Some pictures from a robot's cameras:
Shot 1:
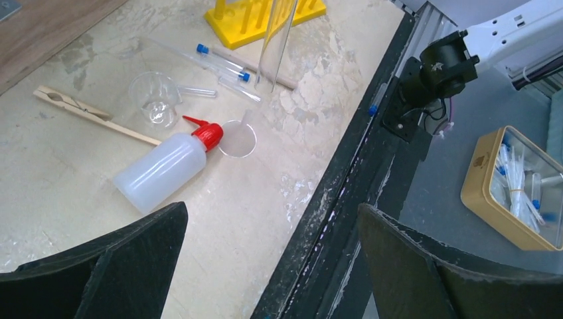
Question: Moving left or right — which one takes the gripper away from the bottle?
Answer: Right.

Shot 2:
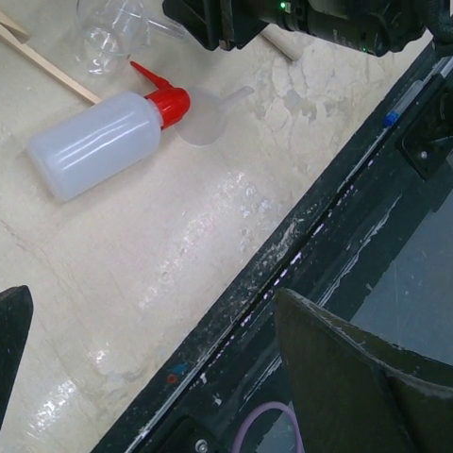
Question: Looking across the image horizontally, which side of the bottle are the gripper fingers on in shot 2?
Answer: Right.

